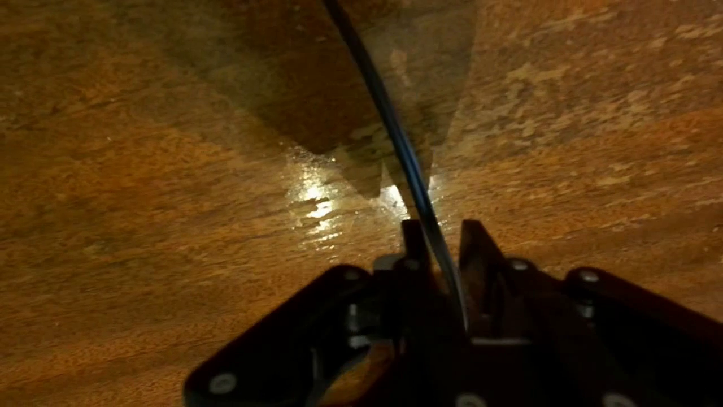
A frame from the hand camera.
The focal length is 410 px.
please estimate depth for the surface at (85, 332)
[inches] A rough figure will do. It's 8 in away.
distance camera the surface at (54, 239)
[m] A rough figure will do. The depth is 0.18 m.
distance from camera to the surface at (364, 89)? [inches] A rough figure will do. Maybe 7 in.
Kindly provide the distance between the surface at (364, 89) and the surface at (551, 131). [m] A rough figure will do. 0.09 m
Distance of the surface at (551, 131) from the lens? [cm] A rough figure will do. 20 cm.
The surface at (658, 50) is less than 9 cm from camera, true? no
